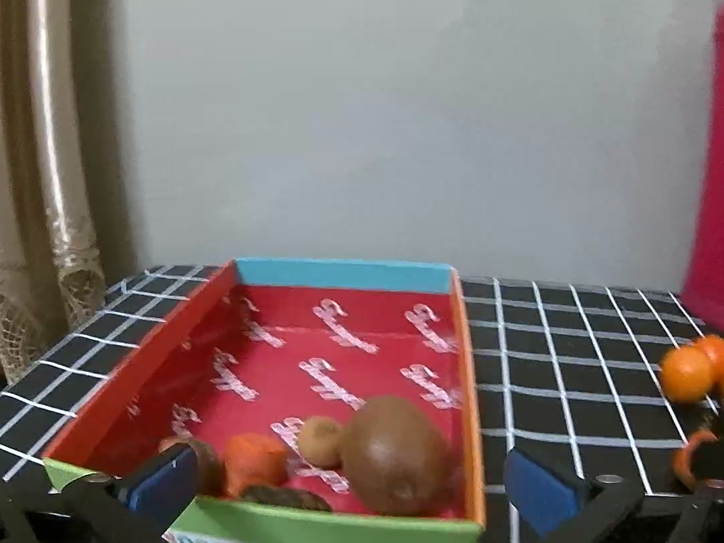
Prompt: Work out how far the dark brown fruit at x=399, y=463 is from the small tan round fruit at x=321, y=433.
Response: About 56 mm.

Prompt: Quick one: is the dark brown fruit at x=399, y=463 under 20 mm wide? (Y/N)
Response: N.

Prompt: between the small tan round fruit at x=321, y=433 and the dark brown fruit at x=399, y=463 which is further from camera
Response: The small tan round fruit.

